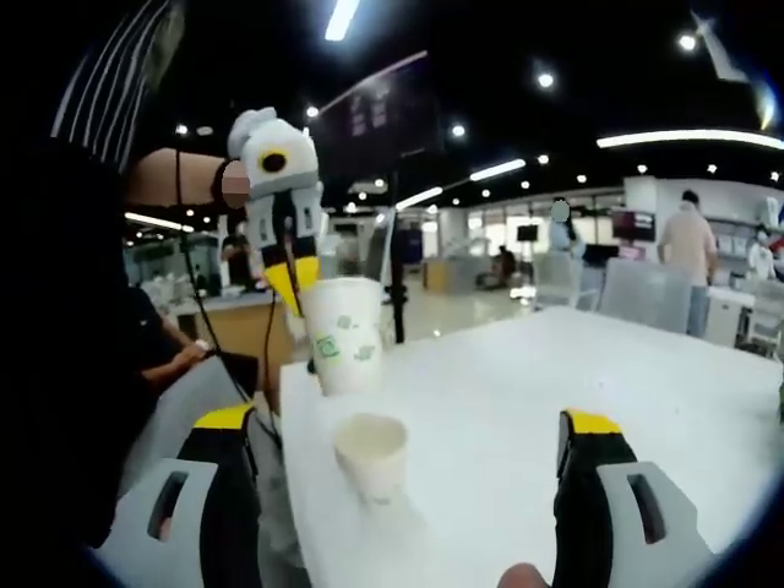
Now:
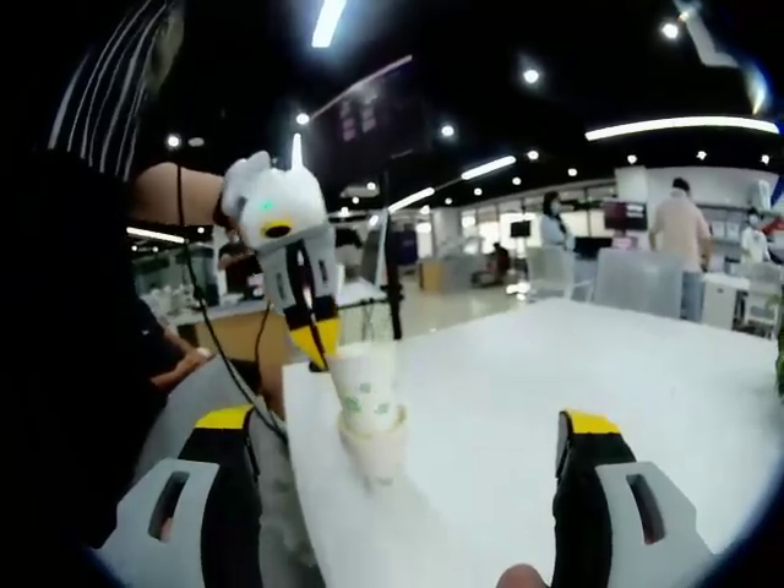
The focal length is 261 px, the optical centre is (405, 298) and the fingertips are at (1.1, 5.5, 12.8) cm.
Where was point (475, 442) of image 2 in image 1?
[475, 456]
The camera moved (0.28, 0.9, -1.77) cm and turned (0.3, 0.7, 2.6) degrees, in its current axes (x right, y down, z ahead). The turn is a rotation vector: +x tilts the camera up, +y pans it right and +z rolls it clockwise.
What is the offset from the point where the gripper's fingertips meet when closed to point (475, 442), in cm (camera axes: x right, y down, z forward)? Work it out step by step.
Same point in image 1: (475, 456)
Lens distortion: too large to triangulate
Depth ≈ 32.1 cm
Right of the camera ≈ 10.1 cm
Down from the camera ≈ 20.7 cm
From the fingertips = (right, down, depth) - fingertips = (10.1, 20.7, 32.1) - (1.1, 5.5, 12.8) = (9.0, 15.2, 19.3) cm
Would the fingertips close on that exact spot? no
